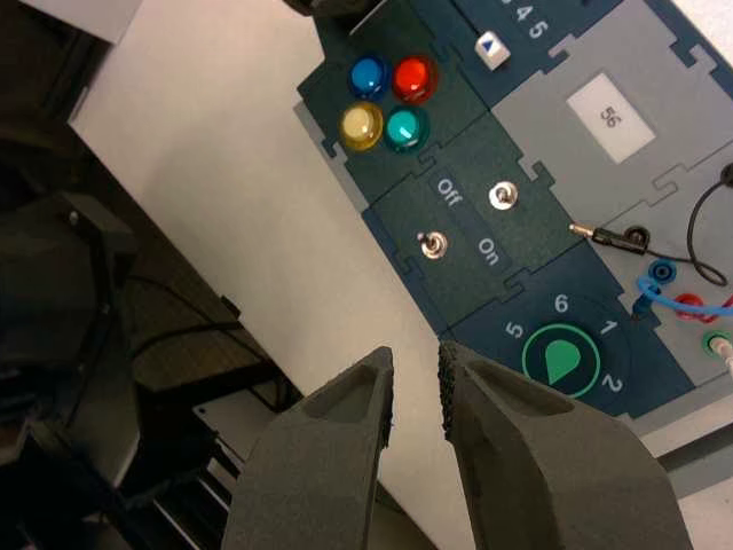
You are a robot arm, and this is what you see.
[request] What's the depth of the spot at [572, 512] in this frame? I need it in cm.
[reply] 6.8 cm
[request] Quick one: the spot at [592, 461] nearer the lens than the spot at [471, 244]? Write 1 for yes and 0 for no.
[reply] 1
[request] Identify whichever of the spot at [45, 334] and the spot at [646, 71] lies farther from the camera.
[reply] The spot at [45, 334]
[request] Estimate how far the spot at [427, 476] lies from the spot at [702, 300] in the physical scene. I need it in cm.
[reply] 25.3 cm
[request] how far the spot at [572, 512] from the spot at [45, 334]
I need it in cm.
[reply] 42.5 cm
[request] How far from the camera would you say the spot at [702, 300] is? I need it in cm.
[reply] 25.7 cm
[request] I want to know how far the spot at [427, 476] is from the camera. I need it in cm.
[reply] 40.7 cm
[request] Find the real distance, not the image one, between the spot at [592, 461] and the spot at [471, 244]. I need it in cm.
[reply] 24.9 cm
